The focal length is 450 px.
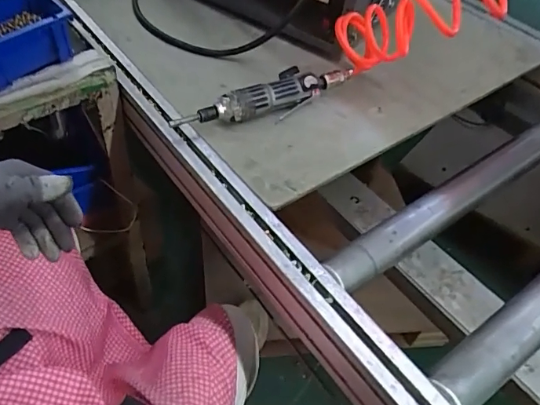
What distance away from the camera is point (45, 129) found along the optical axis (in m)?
0.857

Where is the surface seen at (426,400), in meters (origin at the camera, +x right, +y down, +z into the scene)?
(0.135, 0.175, 0.429)

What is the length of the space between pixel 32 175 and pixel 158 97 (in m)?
0.279

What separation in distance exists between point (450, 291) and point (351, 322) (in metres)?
0.385

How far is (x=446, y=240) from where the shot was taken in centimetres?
107.6

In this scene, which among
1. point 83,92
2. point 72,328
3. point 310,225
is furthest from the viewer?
point 310,225

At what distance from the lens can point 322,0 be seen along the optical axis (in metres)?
0.784

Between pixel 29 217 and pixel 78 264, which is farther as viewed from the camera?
pixel 78 264

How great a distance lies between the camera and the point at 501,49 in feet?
2.562

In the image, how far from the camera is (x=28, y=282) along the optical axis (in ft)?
1.768

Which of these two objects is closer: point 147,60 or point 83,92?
point 83,92

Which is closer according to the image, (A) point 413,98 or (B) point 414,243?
(B) point 414,243

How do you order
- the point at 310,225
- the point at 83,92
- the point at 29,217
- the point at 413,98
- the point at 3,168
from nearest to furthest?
the point at 3,168, the point at 29,217, the point at 83,92, the point at 413,98, the point at 310,225

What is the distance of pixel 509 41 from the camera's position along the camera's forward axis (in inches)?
31.42

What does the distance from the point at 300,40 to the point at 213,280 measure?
1.824 ft

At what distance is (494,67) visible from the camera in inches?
30.05

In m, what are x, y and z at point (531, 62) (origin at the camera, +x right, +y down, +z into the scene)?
(0.411, -0.225, 0.787)

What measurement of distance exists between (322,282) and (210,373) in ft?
0.592

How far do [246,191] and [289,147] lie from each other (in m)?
0.097

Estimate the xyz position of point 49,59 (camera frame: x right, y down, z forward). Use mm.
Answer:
(-313, -204, 599)

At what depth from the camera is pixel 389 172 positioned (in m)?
1.516

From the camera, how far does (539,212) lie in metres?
1.609

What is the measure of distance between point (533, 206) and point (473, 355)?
1.303 m
